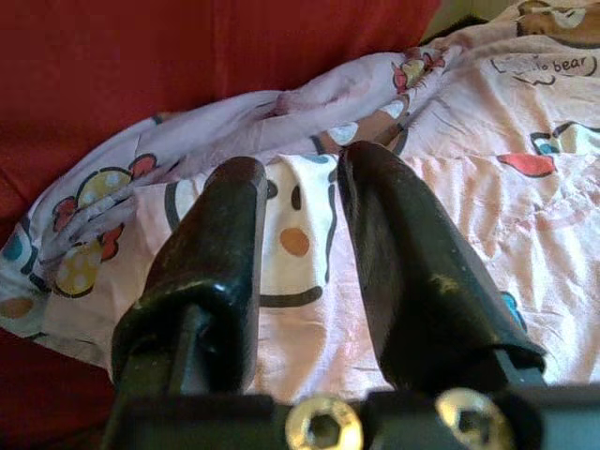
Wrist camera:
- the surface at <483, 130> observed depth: 477 mm
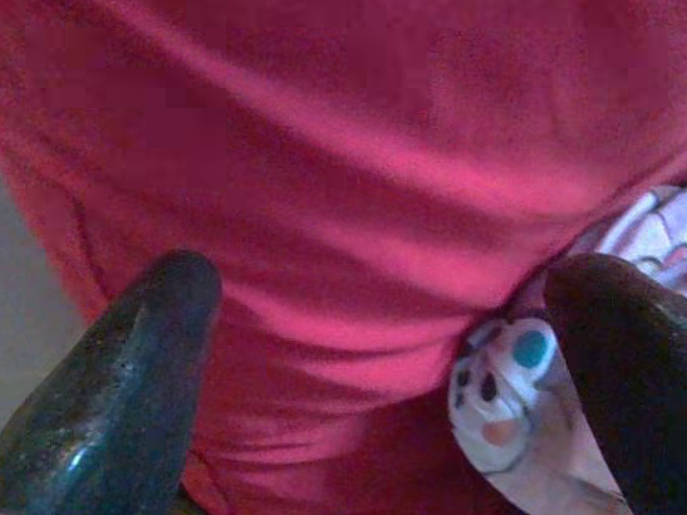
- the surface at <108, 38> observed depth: 99 mm
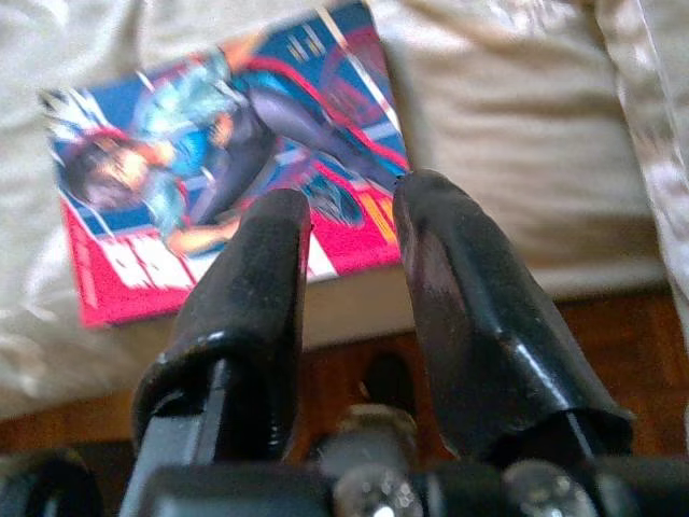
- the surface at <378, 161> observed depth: 242 mm
